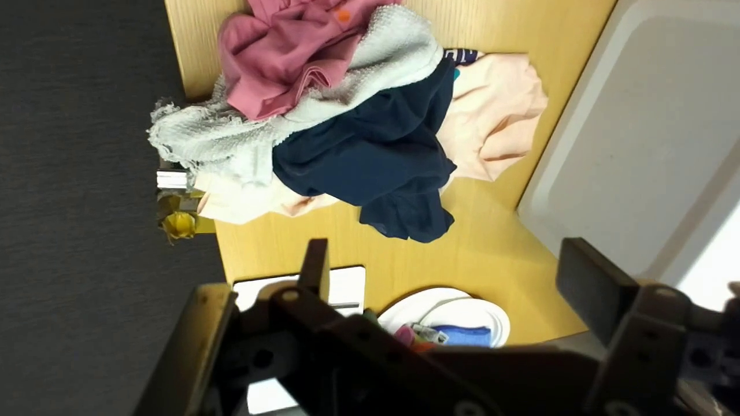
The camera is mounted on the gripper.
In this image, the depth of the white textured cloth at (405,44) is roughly 17.2 in.
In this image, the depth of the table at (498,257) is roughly 29.0 in.
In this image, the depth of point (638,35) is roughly 19.8 in.
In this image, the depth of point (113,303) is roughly 58.3 in.
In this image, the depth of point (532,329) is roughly 34.0 in.
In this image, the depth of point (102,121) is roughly 47.4 in.
